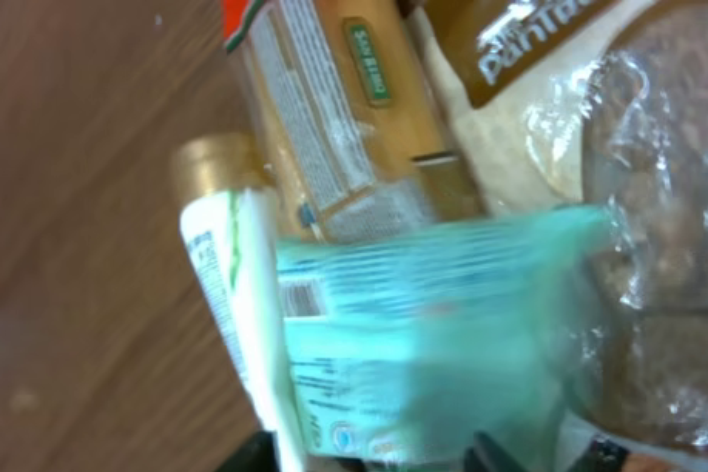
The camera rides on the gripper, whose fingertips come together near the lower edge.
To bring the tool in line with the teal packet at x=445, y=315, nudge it right.
